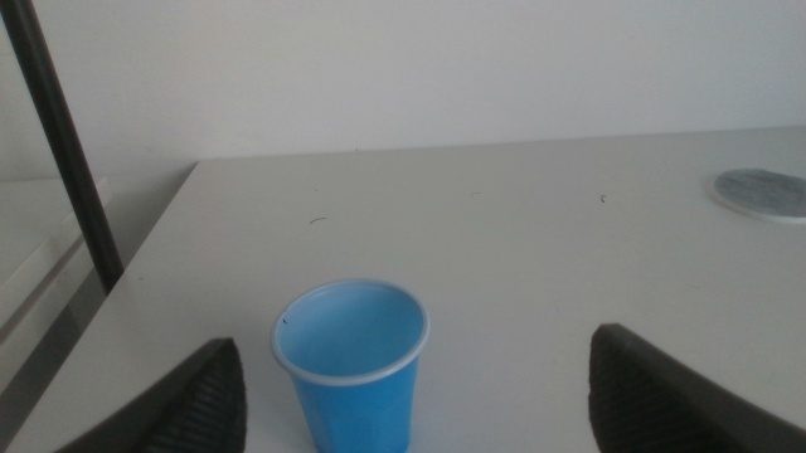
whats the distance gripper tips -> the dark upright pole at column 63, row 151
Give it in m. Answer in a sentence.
From the fingertips, the distance to the dark upright pole at column 63, row 151 comes to 0.381 meters.
